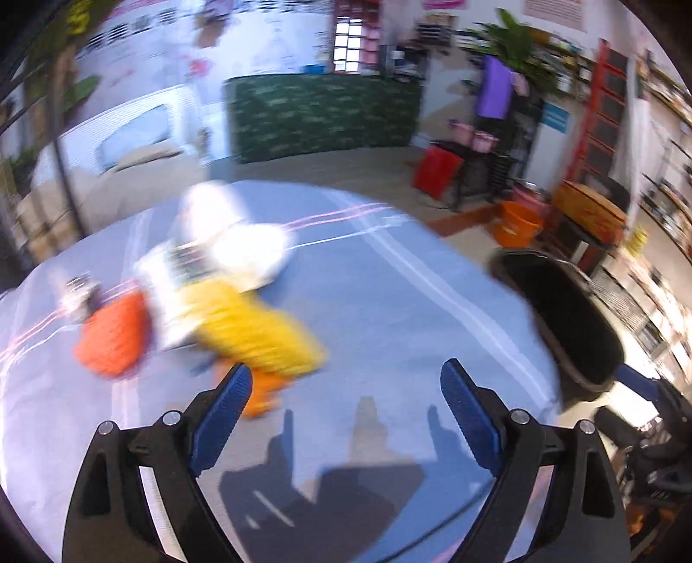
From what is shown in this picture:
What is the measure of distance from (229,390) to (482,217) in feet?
6.30

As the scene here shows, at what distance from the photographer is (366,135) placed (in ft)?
7.18

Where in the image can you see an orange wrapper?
(112, 333)

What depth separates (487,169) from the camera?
60.43 inches

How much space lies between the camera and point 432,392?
16.9cm

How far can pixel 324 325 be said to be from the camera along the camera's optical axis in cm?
21.9

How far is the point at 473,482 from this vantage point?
0.396 ft

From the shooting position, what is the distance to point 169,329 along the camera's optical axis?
15.1 centimetres

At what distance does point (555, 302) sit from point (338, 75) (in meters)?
2.28

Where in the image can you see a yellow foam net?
(256, 330)

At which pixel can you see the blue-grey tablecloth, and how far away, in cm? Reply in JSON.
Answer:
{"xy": [389, 303], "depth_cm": 23.5}

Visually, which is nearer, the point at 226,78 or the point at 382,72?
the point at 226,78

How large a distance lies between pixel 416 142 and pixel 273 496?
308.7 centimetres

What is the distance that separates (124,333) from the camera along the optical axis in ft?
0.54

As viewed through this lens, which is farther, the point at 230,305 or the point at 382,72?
the point at 382,72

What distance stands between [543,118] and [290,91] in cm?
204.5

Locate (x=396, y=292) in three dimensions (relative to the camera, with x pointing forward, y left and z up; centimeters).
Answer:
(24.6, -4.5, 0.0)

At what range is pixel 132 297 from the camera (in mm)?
181

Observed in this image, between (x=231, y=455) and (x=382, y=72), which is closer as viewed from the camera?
(x=231, y=455)

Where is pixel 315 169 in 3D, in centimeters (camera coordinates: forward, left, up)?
(177.4, 23.2, 88.5)
